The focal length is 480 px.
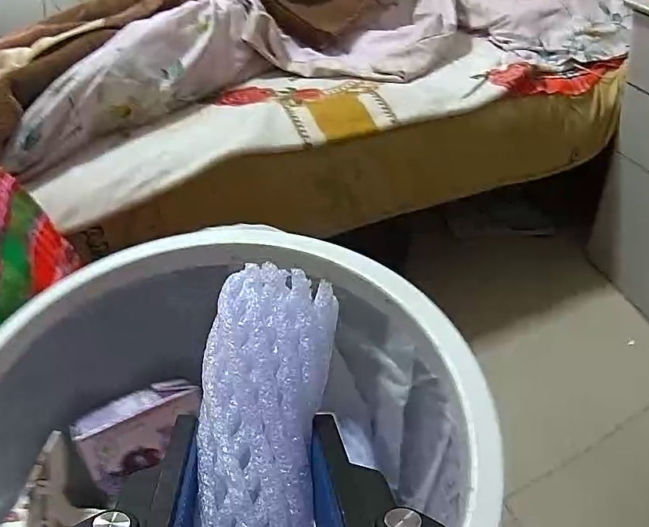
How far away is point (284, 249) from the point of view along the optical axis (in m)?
0.23

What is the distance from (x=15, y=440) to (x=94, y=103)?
1.768 feet

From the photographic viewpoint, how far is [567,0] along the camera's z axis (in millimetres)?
806

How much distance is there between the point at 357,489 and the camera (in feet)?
0.28

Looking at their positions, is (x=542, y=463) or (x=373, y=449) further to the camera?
(x=542, y=463)

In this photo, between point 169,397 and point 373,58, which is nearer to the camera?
point 169,397

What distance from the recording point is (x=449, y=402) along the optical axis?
17.6 cm

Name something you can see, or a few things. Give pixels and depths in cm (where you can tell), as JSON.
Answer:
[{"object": "open bin", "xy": [464, 358], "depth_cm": 17.6}, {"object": "pale purple foam net sleeve", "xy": [260, 460]}]

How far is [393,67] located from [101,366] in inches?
26.12

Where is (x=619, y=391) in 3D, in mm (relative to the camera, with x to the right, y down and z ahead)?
(532, 205, 718)

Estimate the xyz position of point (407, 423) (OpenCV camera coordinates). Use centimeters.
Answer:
(4.0, 7.2, 21.3)

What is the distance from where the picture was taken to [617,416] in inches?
26.89

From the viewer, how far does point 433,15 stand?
0.83m

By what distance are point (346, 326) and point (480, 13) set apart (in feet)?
3.08

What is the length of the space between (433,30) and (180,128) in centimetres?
49.1

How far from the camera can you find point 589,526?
55.3 cm

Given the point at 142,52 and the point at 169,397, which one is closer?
the point at 169,397

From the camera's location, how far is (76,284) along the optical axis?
0.742 ft
